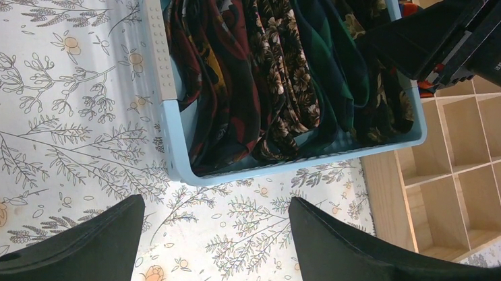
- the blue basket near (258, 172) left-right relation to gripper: right
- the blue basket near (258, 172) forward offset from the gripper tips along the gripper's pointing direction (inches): 2.4
